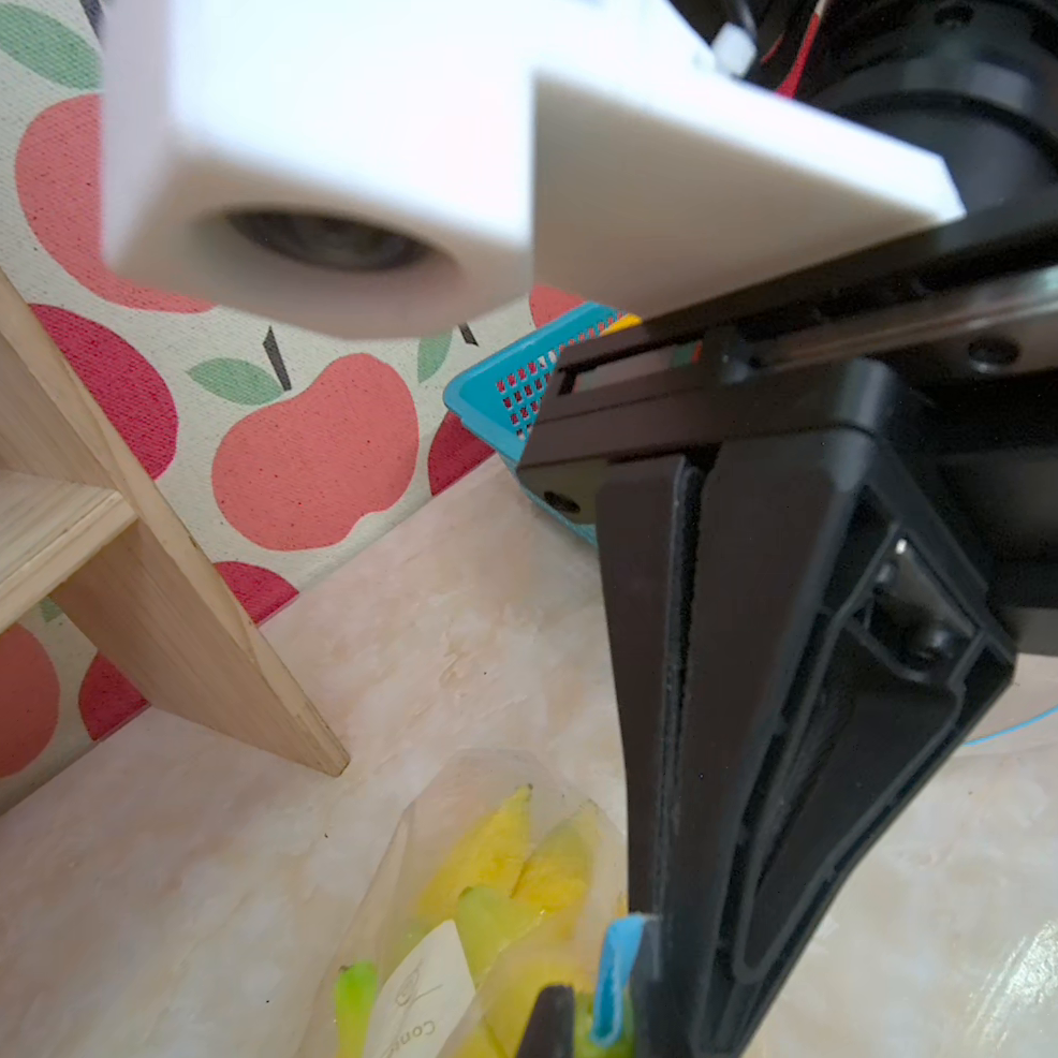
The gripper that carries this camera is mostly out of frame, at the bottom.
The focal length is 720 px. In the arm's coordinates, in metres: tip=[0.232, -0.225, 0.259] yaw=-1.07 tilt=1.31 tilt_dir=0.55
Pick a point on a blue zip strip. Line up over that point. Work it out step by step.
Blue zip strip: pixel (617, 970)
Spot straight below the gripper: (604, 1016)
Error right in the picture ≈ 0.004 m
Error up in the picture ≈ 0.001 m
Picture right, in the arm's axes = (cos(yaw), sin(yaw)) = (cos(-1.07), sin(-1.07)) = (0.480, -0.877)
Picture up, in the arm's axes = (-sin(yaw), cos(yaw)) = (0.877, 0.480)
Move = error right * picture right + error up * picture up = 0.004 * (0.480, -0.877) + 0.001 * (0.877, 0.480) = (0.003, -0.003) m
New position = tip + move = (0.232, -0.225) + (0.003, -0.003) = (0.235, -0.228) m
Length of the move = sqrt(0.003^2 + (-0.003)^2) = 0.004 m
Lined up before the move (within 0.02 m)? 0.004 < 0.02, so yes
